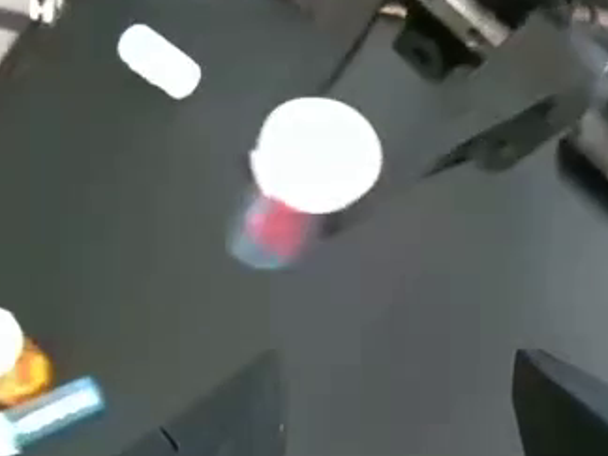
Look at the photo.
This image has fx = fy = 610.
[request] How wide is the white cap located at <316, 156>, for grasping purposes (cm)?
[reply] 3
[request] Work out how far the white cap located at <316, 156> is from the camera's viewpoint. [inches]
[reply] 5
